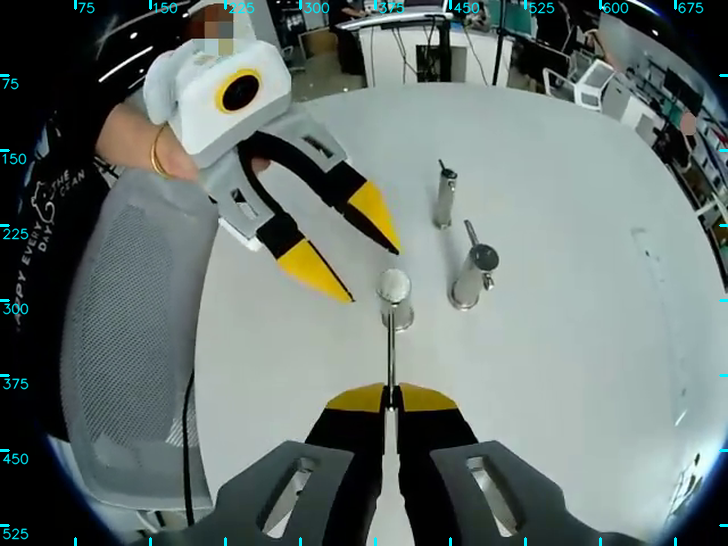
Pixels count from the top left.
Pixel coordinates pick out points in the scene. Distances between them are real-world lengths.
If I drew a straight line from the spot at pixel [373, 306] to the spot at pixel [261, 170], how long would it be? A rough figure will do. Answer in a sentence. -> The Euclidean distance from the spot at pixel [373, 306] to the spot at pixel [261, 170] measures 15 centimeters.
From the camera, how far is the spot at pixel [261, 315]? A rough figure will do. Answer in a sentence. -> The spot at pixel [261, 315] is at a depth of 20 centimeters.
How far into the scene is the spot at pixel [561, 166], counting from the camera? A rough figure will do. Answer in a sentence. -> The distance between the camera and the spot at pixel [561, 166] comes out to 25 centimeters.
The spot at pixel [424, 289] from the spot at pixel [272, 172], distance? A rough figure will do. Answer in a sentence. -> A straight line from the spot at pixel [424, 289] to the spot at pixel [272, 172] would be 27 centimeters long.
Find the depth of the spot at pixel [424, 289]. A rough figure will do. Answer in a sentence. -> Along the camera's viewing axis, the spot at pixel [424, 289] is 20 centimeters out.
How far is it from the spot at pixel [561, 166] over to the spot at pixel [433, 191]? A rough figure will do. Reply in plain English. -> Straight-line distance, the spot at pixel [561, 166] to the spot at pixel [433, 191]: 22 centimeters.
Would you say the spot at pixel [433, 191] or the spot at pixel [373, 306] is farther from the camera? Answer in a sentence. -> Between the spot at pixel [433, 191] and the spot at pixel [373, 306], the object deeper in the scene is the spot at pixel [433, 191].
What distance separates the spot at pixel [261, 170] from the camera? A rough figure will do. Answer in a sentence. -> The depth of the spot at pixel [261, 170] is 16 centimeters.
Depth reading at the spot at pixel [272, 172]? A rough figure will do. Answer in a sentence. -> The spot at pixel [272, 172] appears at a camera distance of 30 centimeters.
